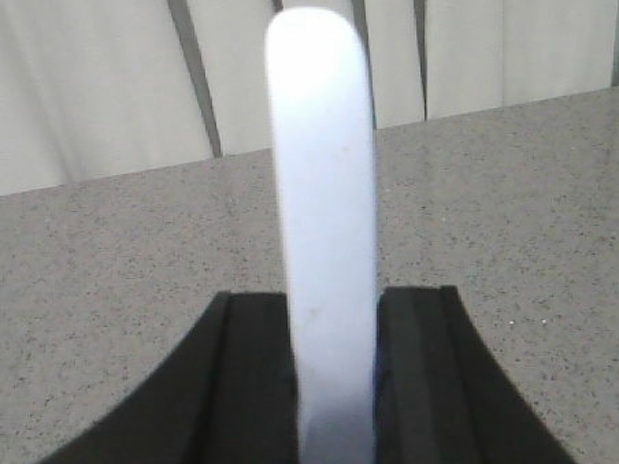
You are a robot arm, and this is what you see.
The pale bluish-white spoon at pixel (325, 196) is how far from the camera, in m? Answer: 0.090
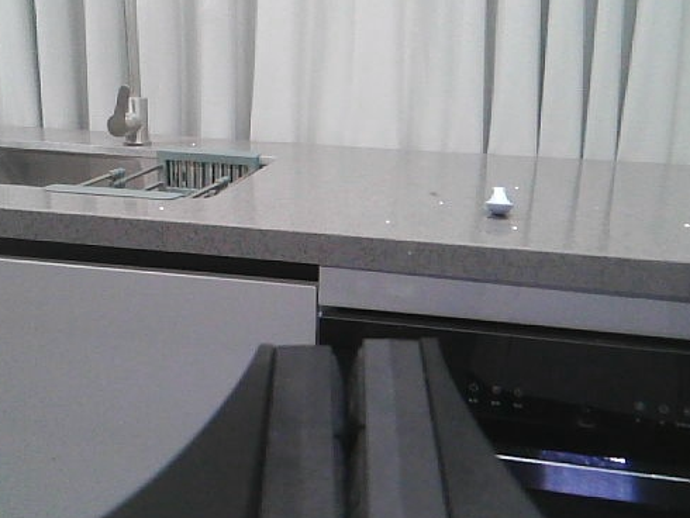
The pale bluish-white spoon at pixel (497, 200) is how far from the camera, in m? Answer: 0.901
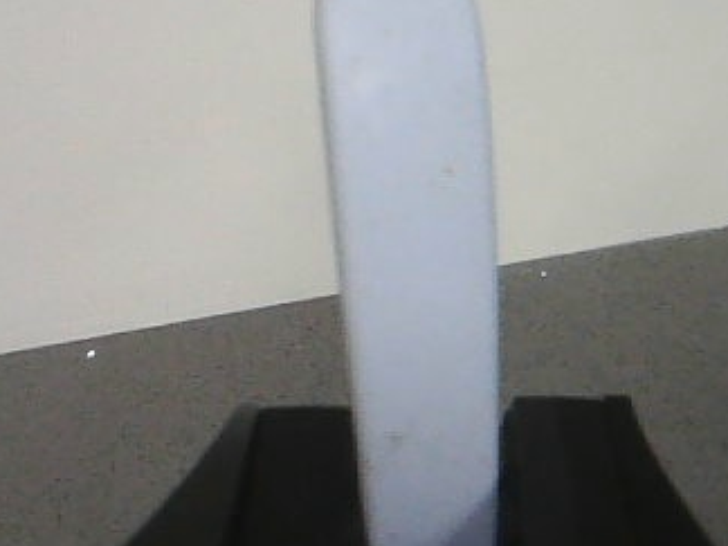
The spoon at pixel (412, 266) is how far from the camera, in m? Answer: 0.088
